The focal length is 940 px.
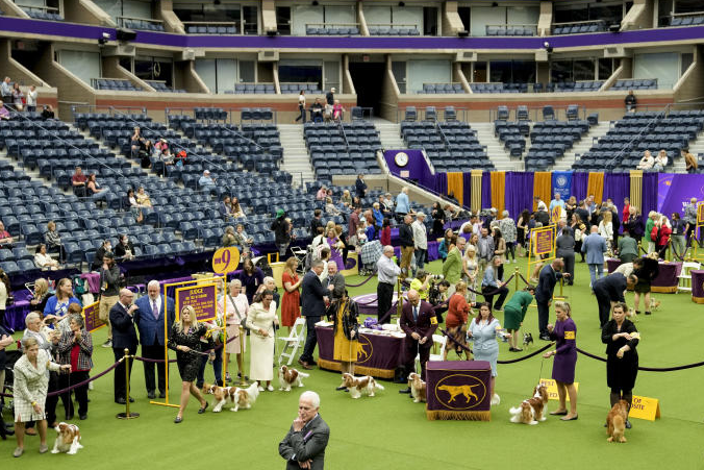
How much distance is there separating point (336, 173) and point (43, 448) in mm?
26754

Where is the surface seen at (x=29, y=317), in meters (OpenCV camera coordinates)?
(-4.18, 1.07, 12.09)

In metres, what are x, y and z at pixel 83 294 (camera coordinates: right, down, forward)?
(-5.30, 1.17, 18.46)

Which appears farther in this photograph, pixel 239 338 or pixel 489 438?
pixel 239 338

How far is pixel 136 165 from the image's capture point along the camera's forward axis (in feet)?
108

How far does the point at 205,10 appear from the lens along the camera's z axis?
153 feet

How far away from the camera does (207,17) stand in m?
46.7

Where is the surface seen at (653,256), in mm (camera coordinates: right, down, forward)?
(6421, 467, 19961)

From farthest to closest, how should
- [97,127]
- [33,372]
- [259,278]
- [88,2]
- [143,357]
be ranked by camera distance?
1. [88,2]
2. [97,127]
3. [259,278]
4. [143,357]
5. [33,372]

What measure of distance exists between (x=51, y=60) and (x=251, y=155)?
10354mm

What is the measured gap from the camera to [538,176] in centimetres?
3615

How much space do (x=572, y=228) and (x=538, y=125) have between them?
20041mm

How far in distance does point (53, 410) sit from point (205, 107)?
30.0 m

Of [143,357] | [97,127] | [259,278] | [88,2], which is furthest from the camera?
[88,2]

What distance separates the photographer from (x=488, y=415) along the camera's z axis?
13.0 m

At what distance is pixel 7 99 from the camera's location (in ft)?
113

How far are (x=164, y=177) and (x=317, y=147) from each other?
8771 mm

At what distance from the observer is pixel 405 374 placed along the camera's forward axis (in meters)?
15.0

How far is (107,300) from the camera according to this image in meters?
17.3

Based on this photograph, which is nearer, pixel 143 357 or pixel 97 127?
pixel 143 357

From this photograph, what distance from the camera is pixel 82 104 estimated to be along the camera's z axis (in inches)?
1500

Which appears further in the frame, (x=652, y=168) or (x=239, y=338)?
(x=652, y=168)

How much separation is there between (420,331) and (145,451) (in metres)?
4.83
